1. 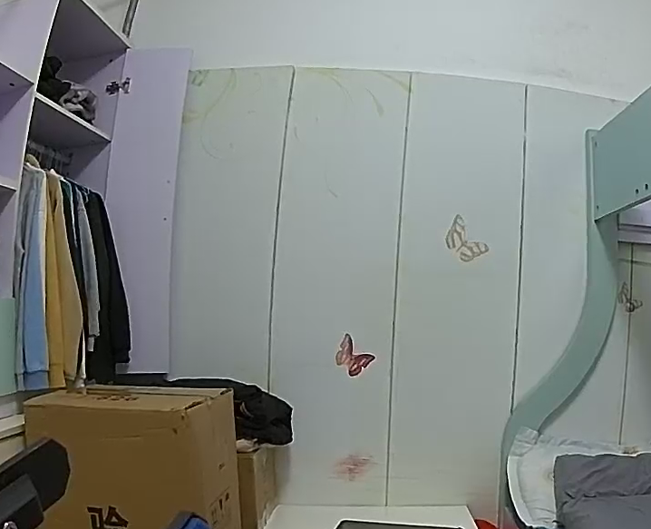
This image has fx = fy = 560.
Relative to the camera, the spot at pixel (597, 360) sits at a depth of 1.65m.
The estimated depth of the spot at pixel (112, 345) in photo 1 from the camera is 1.62m.
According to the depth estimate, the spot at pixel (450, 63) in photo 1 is 1.84m from the camera.
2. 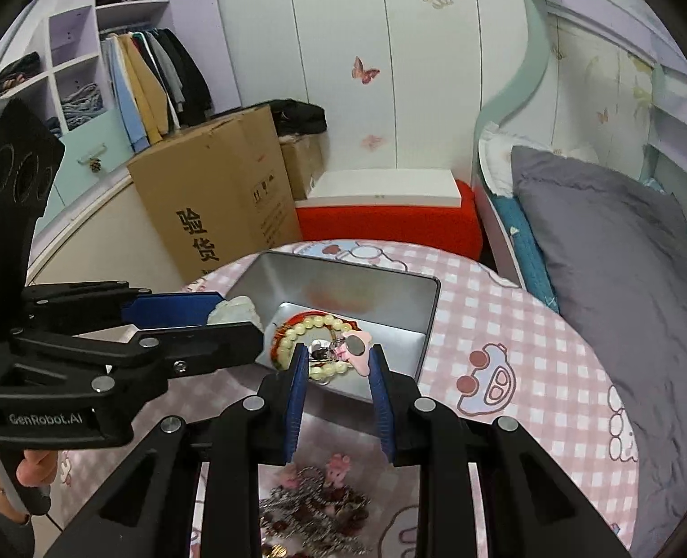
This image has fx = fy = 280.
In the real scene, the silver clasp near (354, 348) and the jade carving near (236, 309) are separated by 0.11m, point to point.
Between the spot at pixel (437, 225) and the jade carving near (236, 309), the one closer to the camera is the jade carving near (236, 309).
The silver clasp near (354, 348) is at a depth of 0.21m.
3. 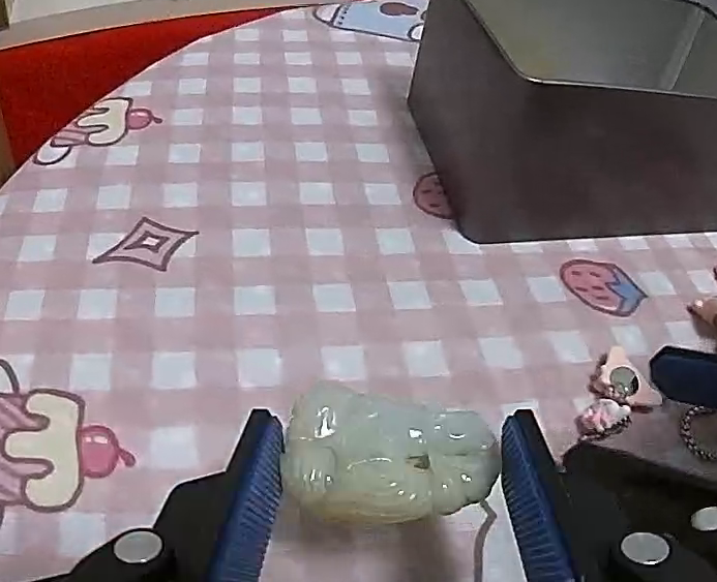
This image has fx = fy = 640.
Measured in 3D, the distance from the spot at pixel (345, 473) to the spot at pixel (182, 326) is 0.08m.
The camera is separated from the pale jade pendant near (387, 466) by 0.12m.
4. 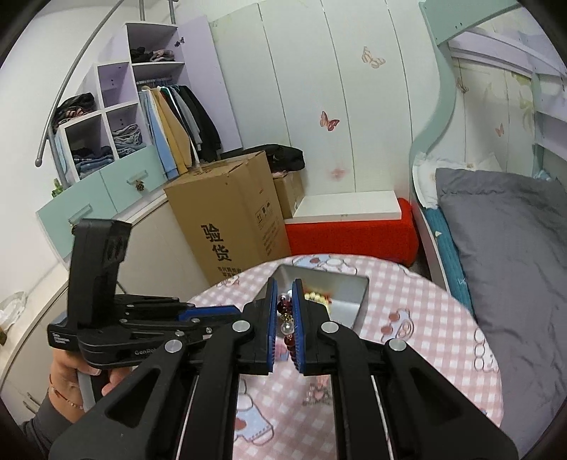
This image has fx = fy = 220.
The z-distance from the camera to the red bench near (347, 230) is 1.16m.
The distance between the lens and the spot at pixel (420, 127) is 1.01m.
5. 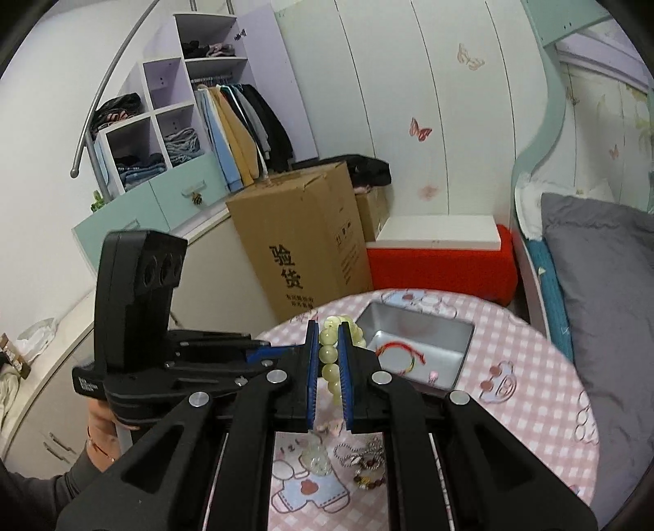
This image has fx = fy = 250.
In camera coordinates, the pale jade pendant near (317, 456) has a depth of 0.23m.
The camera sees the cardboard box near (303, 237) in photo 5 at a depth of 0.91m.
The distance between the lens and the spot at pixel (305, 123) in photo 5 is 1.28m.
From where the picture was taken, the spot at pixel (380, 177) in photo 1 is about 1.80m away.
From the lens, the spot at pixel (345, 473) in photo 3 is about 0.12m away.
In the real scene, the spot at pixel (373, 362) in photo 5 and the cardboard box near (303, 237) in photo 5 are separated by 0.84m, point to point.
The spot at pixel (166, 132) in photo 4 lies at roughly 0.99m from the camera.
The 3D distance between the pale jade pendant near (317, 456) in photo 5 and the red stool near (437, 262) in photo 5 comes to 1.05m.
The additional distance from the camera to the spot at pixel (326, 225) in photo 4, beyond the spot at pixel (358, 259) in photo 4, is 0.81m.
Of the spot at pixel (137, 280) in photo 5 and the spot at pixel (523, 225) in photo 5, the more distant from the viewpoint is the spot at pixel (523, 225) in photo 5.
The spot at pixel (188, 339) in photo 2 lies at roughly 0.09m from the camera.
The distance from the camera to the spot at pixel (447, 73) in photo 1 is 1.83m.
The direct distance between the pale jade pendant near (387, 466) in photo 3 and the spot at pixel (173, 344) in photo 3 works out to 0.08m.
